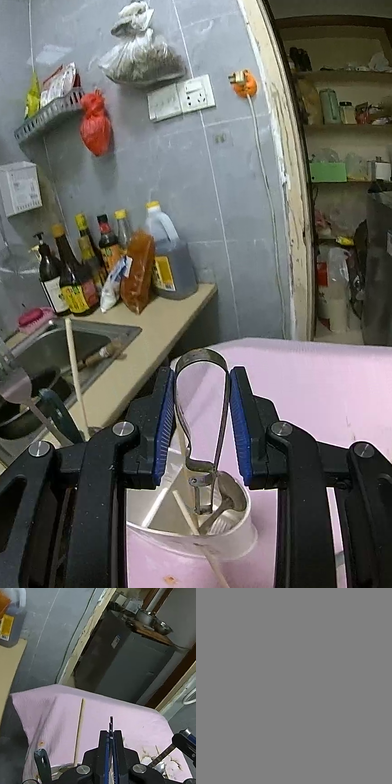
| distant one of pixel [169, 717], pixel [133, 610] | pixel [133, 610] |
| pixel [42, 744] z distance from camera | 379 mm |
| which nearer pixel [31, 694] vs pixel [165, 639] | pixel [31, 694] |
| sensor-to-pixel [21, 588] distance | 464 mm |
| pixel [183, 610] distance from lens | 1348 mm |
